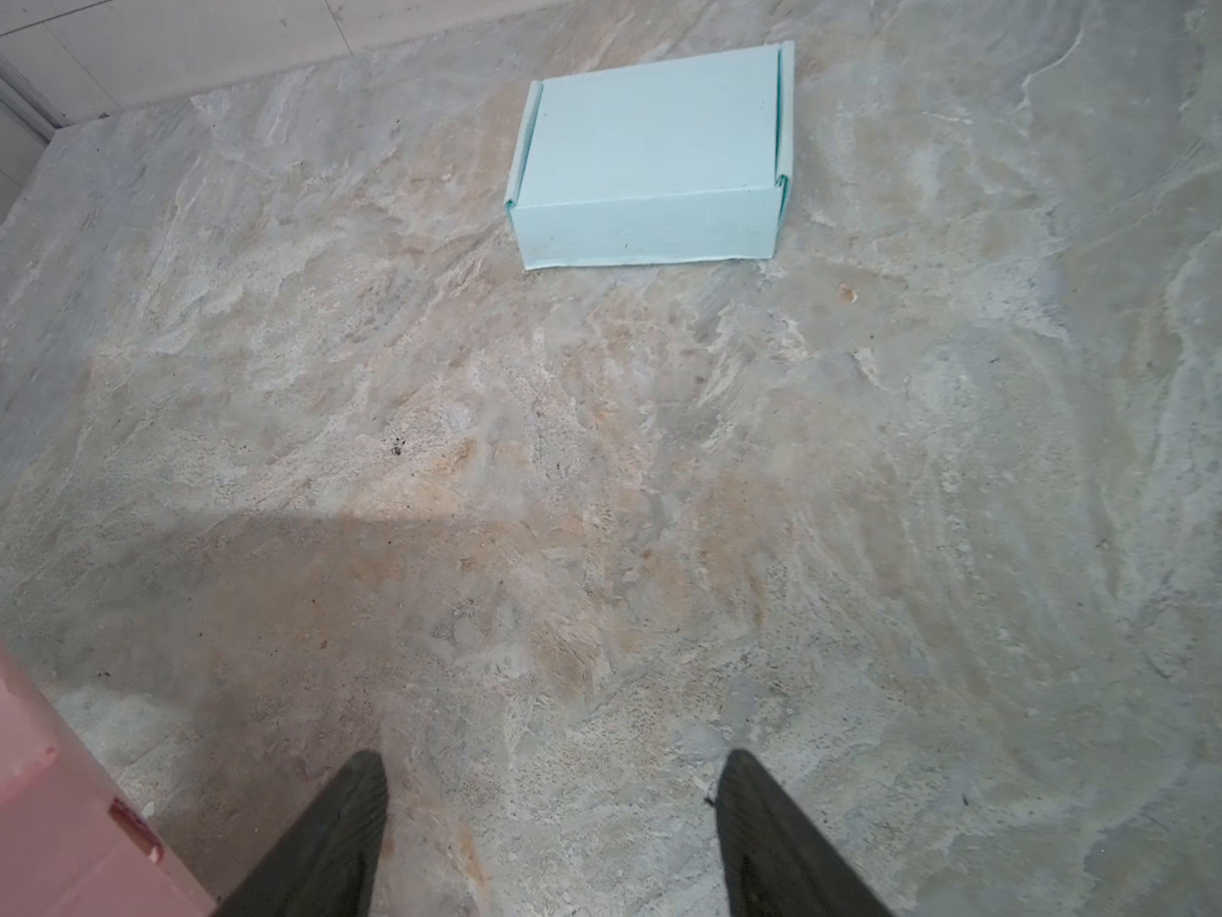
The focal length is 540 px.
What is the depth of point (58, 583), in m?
0.356
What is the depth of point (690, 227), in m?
0.301
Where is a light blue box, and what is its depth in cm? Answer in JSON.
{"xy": [651, 170], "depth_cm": 29.8}
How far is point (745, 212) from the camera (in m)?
0.287
